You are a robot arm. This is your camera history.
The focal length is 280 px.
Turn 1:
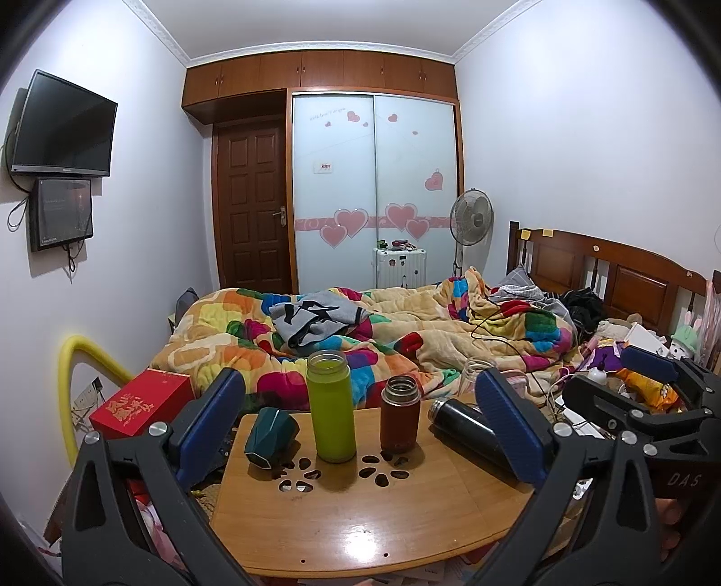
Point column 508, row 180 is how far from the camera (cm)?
169 centimetres
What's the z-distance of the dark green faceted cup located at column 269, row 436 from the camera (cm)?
36 centimetres
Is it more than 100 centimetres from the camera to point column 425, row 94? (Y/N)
Y
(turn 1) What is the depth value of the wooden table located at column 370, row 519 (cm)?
27 centimetres
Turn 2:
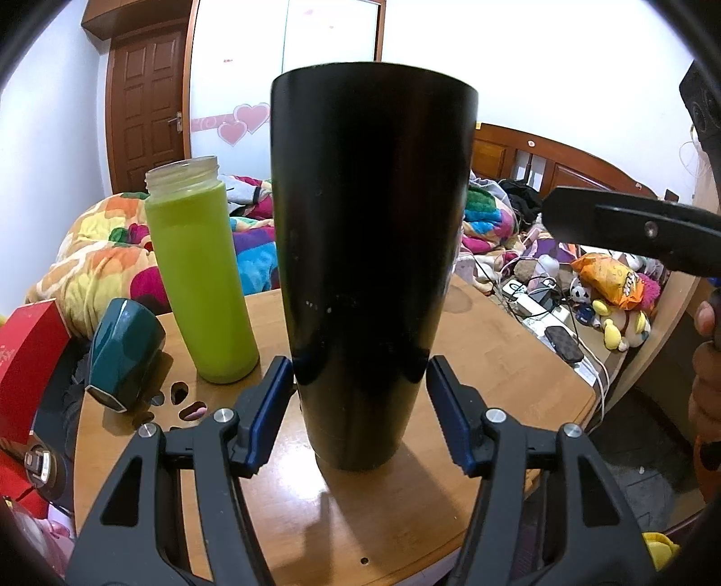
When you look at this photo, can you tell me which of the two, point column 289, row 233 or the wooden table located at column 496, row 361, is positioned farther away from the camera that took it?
the wooden table located at column 496, row 361
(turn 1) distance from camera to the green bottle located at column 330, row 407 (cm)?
35 centimetres
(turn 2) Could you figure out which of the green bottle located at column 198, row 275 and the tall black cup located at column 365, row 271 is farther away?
the green bottle
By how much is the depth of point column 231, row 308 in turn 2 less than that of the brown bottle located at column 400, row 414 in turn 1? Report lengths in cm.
18 centimetres
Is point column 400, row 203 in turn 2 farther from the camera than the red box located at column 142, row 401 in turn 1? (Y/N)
N
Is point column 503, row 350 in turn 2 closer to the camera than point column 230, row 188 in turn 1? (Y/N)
Y
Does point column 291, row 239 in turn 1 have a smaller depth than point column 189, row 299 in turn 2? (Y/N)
N
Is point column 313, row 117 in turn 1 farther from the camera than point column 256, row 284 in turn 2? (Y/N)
Y
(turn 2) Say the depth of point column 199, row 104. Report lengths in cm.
142 centimetres
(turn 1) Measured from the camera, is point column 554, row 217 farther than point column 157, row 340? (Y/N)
N
